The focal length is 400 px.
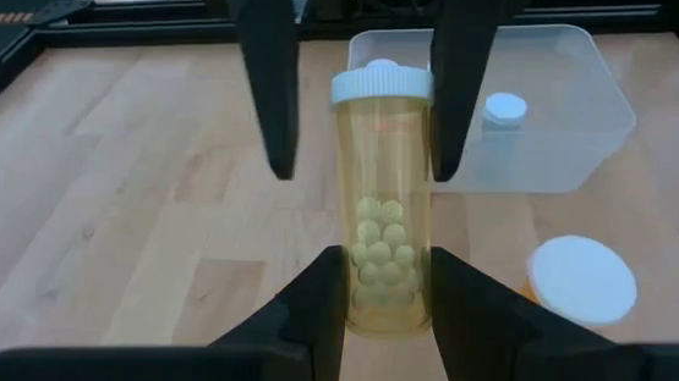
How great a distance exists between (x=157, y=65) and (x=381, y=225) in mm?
443

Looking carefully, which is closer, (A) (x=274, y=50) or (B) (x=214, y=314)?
(A) (x=274, y=50)

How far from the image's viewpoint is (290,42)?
9.4 centimetres

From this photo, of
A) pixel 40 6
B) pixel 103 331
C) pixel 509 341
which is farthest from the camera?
pixel 40 6

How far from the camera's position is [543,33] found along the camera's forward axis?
31.3 cm

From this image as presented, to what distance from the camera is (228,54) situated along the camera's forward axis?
0.450 metres

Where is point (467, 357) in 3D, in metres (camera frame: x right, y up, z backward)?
(0.025, -0.032, -0.075)

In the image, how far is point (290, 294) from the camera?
77 mm

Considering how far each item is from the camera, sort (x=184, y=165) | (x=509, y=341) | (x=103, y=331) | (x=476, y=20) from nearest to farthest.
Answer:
(x=509, y=341)
(x=476, y=20)
(x=103, y=331)
(x=184, y=165)

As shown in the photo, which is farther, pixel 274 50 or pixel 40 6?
pixel 40 6

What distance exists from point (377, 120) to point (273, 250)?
0.668 ft

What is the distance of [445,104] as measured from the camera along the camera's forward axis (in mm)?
89

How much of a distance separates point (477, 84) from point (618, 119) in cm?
21.9

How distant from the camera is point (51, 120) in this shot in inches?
15.94

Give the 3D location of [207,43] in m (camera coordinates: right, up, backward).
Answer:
(-0.154, 0.172, -0.468)

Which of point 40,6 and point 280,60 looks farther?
point 40,6

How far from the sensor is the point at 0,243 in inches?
12.19

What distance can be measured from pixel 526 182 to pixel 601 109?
71 millimetres

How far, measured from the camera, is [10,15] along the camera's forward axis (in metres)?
2.564

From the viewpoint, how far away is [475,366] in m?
0.072

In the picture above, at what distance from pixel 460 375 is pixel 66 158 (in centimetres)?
40.1

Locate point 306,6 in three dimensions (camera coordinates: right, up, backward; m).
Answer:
(-0.037, 0.209, -0.453)

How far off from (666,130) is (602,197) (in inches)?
3.96
